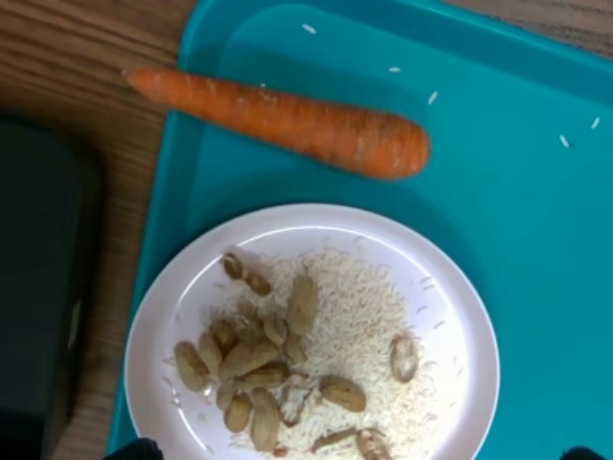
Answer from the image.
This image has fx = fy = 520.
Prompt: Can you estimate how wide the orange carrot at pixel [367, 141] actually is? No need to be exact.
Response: The orange carrot at pixel [367, 141]: about 2 cm.

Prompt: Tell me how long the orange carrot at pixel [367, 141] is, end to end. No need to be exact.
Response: Around 12 cm long.

